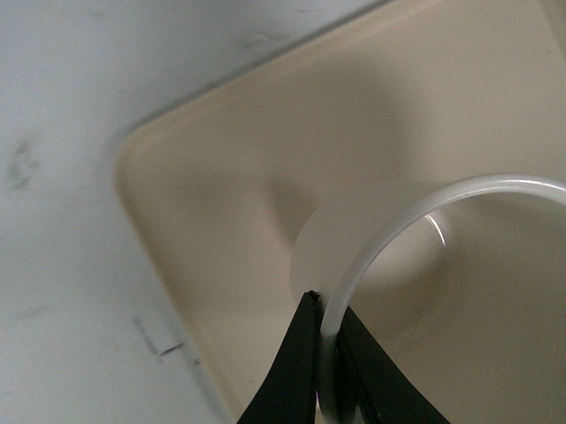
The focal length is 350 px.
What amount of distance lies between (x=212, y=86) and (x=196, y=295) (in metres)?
0.128

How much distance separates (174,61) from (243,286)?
14.5 centimetres

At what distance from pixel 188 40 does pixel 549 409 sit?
248 millimetres

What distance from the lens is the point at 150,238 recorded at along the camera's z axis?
0.703 feet

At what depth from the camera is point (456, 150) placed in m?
0.223

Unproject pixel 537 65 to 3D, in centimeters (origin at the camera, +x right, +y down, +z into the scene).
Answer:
(16.4, -9.8, 22.6)

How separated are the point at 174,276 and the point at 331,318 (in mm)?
154

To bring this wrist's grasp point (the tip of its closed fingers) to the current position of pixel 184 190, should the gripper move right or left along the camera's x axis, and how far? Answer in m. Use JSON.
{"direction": "left", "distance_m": 0.069}

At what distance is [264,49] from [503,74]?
15.4 centimetres

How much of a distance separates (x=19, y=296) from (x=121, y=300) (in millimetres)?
62

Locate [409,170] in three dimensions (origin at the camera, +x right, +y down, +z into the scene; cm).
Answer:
(8.0, -2.9, 22.2)

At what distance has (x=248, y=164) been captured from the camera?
0.217m

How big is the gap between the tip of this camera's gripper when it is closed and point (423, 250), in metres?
0.101

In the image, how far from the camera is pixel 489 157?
224 millimetres

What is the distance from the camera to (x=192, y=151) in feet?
0.708

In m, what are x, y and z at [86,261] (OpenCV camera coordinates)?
(-0.120, 0.027, 0.215)

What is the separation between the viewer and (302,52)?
214mm

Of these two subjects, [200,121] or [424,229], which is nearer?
[424,229]

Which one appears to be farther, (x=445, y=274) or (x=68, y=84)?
(x=68, y=84)

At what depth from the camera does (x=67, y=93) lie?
213 millimetres

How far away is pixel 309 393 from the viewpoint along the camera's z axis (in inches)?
2.52

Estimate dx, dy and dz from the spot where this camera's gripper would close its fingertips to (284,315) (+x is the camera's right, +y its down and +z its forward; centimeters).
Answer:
(-0.8, 4.0, 11.6)

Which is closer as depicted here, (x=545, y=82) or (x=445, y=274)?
(x=445, y=274)

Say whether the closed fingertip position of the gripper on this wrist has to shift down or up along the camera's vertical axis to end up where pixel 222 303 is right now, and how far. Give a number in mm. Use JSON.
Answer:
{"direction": "down", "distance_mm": 32}

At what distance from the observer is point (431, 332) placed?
16.9 cm
